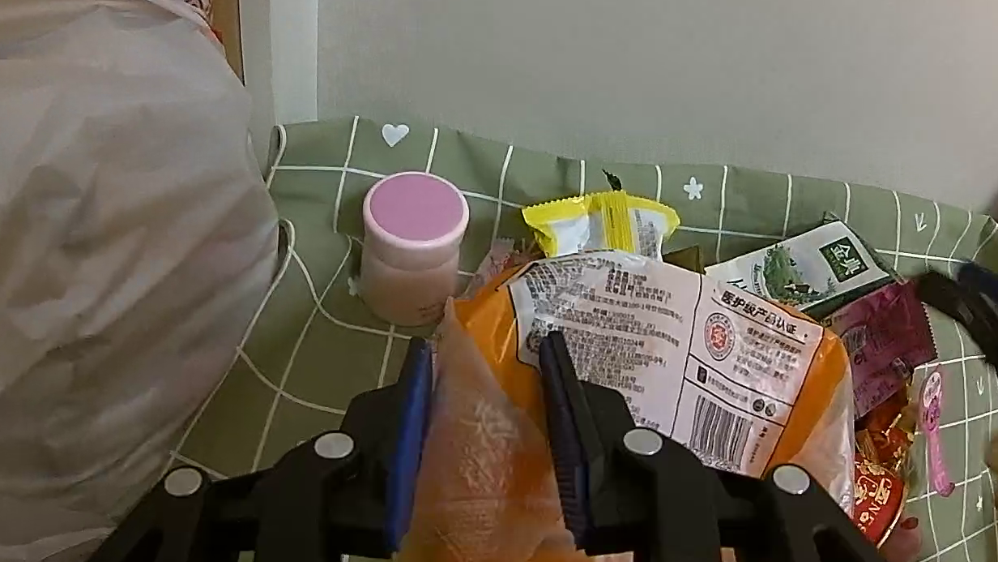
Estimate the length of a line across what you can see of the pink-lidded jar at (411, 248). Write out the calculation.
True span ≈ 4.5 cm
Opposite edges: (363, 246), (459, 250)
Span in the image = √((459 − 363)² + (250 − 246)²) = 96 px
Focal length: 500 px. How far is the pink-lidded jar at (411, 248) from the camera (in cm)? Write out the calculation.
Distance = focal length × true span ÷ span in the image = 500 × 4.5 ÷ 96 = 23.4 cm
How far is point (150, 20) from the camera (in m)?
0.12
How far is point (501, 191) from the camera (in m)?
0.29
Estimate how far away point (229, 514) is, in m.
0.06
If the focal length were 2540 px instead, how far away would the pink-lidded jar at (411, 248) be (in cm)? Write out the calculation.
Distance = focal length × true span ÷ span in the image = 2540 × 4.5 ÷ 96 = 119.1 cm
